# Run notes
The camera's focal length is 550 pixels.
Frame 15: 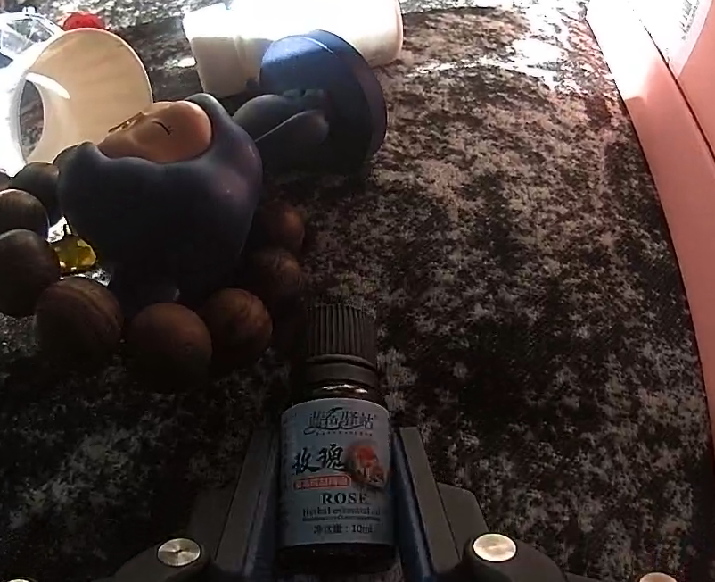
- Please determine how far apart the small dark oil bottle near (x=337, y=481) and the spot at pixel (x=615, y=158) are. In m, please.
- 0.162 m
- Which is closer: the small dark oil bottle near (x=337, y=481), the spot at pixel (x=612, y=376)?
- The small dark oil bottle near (x=337, y=481)
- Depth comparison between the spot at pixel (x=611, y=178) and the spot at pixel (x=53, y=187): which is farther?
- The spot at pixel (x=611, y=178)
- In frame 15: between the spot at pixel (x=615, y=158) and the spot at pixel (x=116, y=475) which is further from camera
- The spot at pixel (x=615, y=158)
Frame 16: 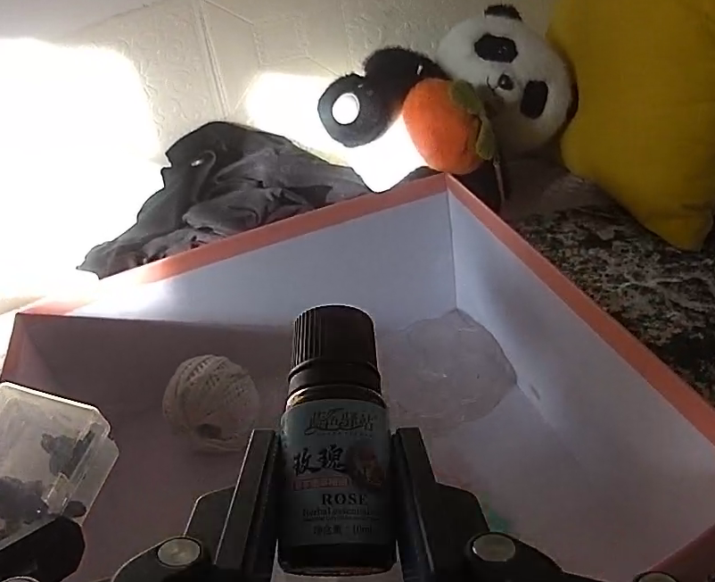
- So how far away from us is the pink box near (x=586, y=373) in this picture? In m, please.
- 0.270 m
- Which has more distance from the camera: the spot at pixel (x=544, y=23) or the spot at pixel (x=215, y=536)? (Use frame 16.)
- The spot at pixel (x=544, y=23)
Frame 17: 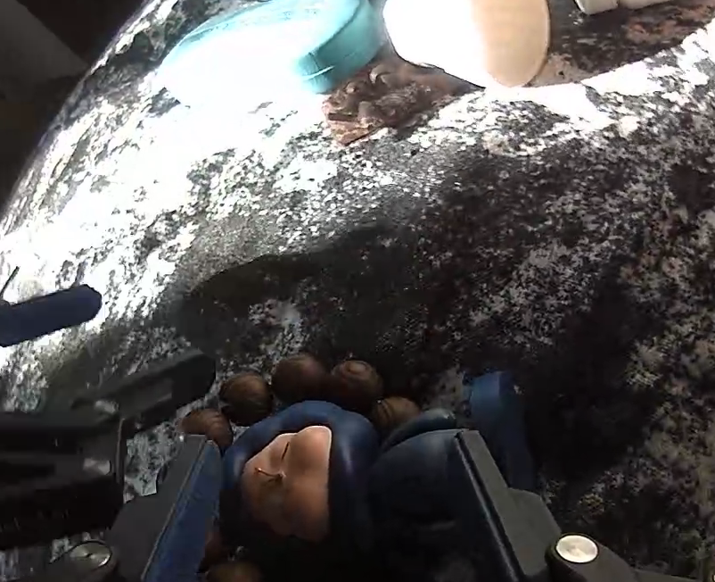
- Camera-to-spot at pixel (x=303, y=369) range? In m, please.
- 0.185 m
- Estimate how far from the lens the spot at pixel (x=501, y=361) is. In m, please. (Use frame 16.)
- 0.380 m
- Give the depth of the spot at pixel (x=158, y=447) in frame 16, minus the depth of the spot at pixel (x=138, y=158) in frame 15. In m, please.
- 0.256 m
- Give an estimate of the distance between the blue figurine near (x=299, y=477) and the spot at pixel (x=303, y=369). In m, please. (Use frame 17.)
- 0.047 m
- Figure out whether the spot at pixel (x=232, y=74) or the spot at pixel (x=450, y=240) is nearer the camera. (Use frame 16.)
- The spot at pixel (x=450, y=240)
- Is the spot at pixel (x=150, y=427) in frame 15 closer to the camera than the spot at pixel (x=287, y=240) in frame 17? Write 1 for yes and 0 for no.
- 1
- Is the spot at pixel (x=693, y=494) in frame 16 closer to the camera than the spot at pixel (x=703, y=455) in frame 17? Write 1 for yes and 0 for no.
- 0
